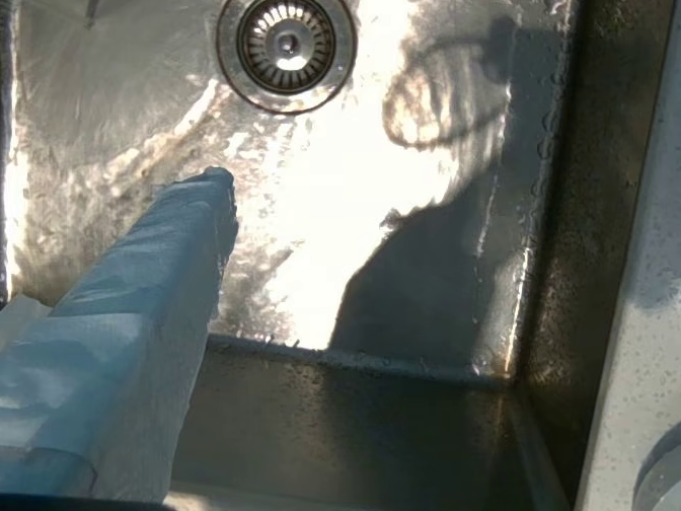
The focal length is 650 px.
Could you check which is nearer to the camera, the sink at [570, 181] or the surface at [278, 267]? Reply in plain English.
From the camera's viewpoint, the closer of the sink at [570, 181] and the surface at [278, 267] is the sink at [570, 181].
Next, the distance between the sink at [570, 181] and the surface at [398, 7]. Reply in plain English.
The distance separating the sink at [570, 181] and the surface at [398, 7] is roughly 20.2 centimetres.
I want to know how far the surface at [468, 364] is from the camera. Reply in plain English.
In camera coordinates, the surface at [468, 364] has a depth of 56.7 centimetres.
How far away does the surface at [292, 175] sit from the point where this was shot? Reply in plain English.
As far as I can tell, the surface at [292, 175] is 57.4 centimetres from the camera.
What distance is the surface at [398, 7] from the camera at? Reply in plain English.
The surface at [398, 7] appears at a camera distance of 53.6 centimetres.
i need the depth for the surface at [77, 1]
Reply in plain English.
Relative to the camera, the surface at [77, 1] sits at a depth of 57.3 centimetres.
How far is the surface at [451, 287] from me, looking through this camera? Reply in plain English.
Relative to the camera, the surface at [451, 287] sits at a depth of 56.2 centimetres.
